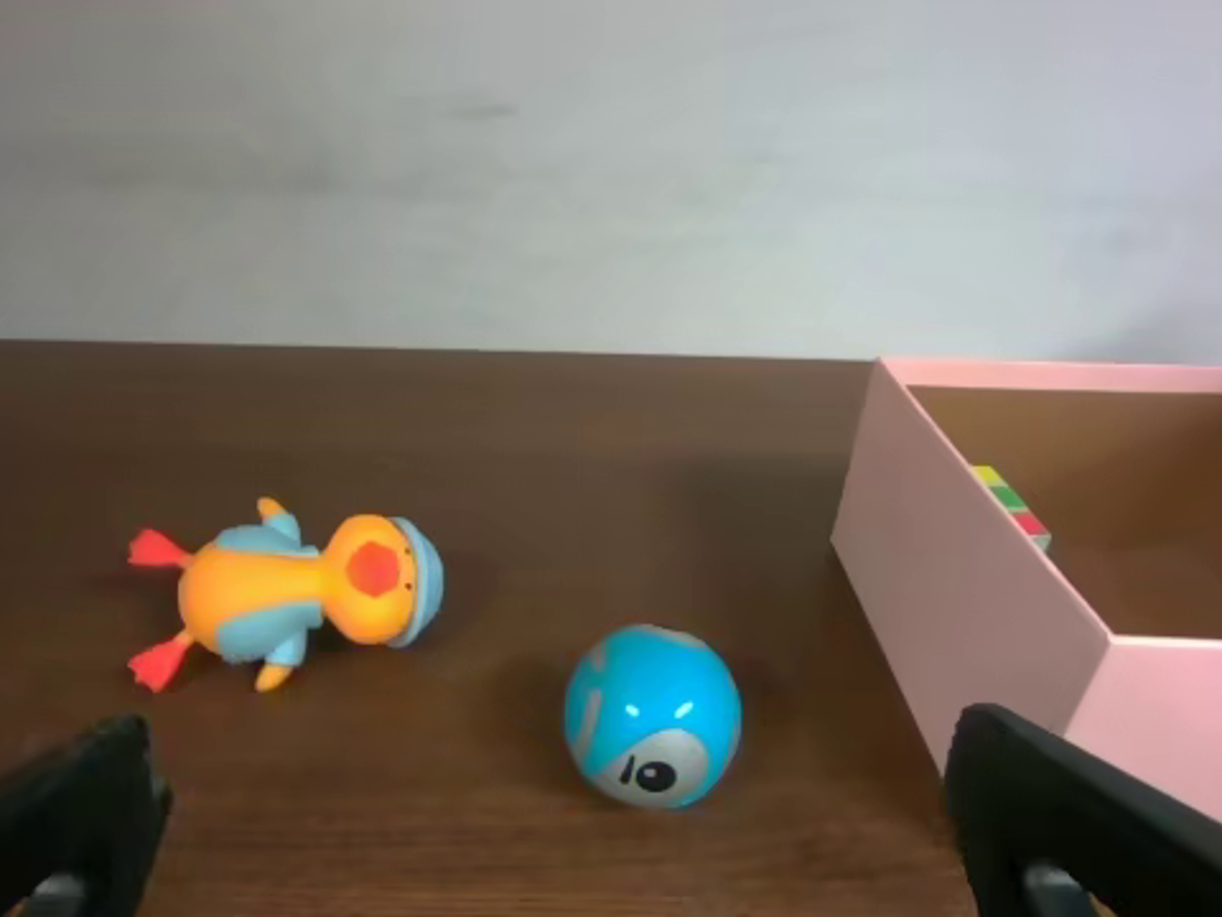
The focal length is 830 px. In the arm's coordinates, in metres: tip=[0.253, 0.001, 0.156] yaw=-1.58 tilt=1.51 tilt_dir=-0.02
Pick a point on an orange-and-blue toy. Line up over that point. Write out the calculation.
Orange-and-blue toy: pixel (263, 584)
Where the gripper would land: below the picture
Offset right in the picture: about -0.109 m
Offset up in the picture: about 0.182 m
Picture right, in the arm's axes = (cos(yaw), sin(yaw)) = (cos(-1.58), sin(-1.58)) = (-0.009, -1.000)
Picture up, in the arm's axes = (-sin(yaw), cos(yaw)) = (1.000, -0.009)
Move = offset right * picture right + offset up * picture up = -0.109 * (-0.009, -1.000) + 0.182 * (1.000, -0.009) = (0.183, 0.107) m
New position = tip + move = (0.253, 0.001) + (0.183, 0.107) = (0.436, 0.108) m
Distance to move = sqrt(0.183^2 + 0.107^2) = 0.212 m
Lined up before the move (within 0.02 m)? 0.212 >= 0.02, so no
